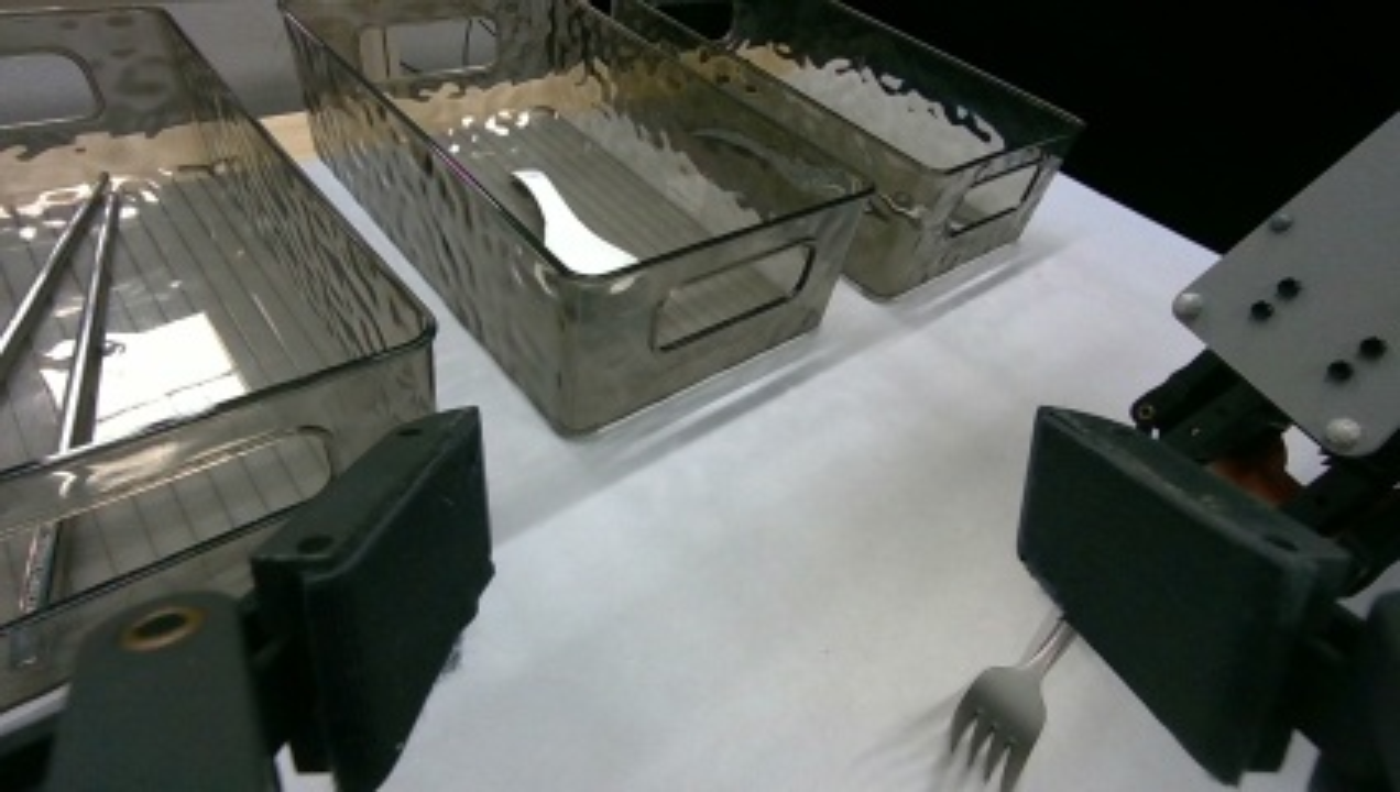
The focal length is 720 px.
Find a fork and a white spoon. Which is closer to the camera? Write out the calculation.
Fork: pixel (1005, 701), depth ≈ 22.7 cm
White spoon: pixel (586, 252), depth ≈ 33.8 cm
Compare the depths: 22.7 < 33.8
Answer: fork
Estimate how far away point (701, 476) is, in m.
0.27
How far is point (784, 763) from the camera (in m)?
0.20
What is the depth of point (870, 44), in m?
0.49
